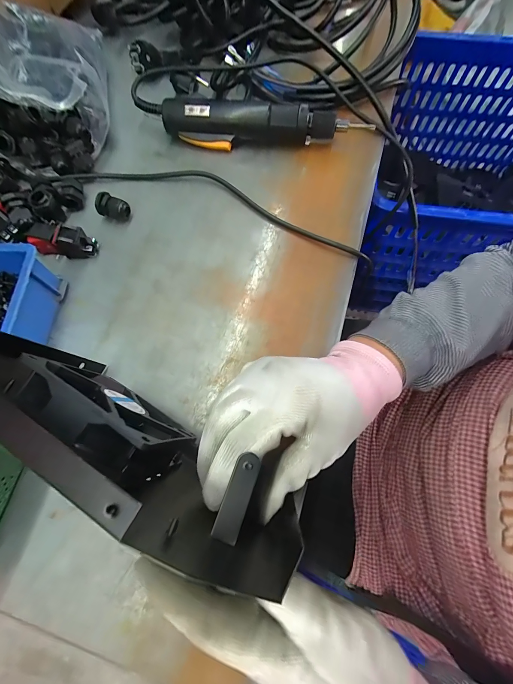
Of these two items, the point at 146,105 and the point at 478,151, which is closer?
the point at 146,105

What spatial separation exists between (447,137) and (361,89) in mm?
508

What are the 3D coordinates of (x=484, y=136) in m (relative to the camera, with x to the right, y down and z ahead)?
(0.537, -0.485, 0.696)

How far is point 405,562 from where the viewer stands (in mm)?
308

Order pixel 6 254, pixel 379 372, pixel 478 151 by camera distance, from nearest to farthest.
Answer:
pixel 379 372
pixel 6 254
pixel 478 151

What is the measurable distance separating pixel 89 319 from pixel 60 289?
4.6 cm

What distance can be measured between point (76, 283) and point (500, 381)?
1.409 feet

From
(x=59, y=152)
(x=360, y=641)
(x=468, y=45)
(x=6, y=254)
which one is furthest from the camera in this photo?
(x=468, y=45)

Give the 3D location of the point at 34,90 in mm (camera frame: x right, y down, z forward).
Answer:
(-242, -275, 323)

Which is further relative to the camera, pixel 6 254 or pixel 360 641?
pixel 6 254

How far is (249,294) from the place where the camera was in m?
0.305

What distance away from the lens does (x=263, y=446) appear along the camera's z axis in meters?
0.148

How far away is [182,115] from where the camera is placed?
35.3cm

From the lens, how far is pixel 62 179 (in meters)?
0.355

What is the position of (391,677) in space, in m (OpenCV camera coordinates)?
(0.063, 0.157, 0.138)

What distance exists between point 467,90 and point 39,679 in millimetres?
1054

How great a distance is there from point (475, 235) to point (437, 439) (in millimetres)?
353

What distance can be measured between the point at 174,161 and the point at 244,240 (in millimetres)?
156

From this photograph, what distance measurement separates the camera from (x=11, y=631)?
0.226 metres

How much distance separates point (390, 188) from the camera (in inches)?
25.69

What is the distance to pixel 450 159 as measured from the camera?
76.3 cm

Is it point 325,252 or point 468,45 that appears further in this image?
point 468,45

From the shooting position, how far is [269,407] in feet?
0.518
